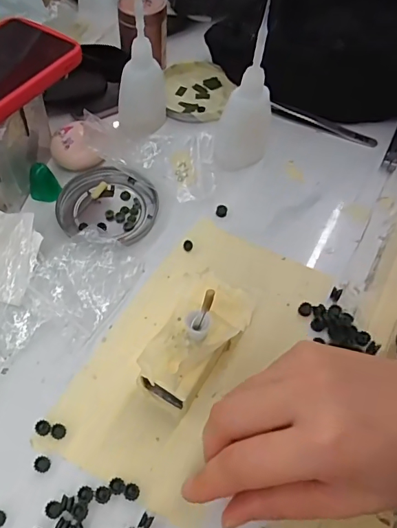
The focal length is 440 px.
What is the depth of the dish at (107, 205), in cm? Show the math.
Opposite edges: (55, 207), (158, 207)
Actual size: about 8.3 cm
Size in pixels = 158 - 55 = 103 px
Distance from the camera = focal length * actual size / size in pixels = 440 * 8.3 / 103 = 35.5 cm
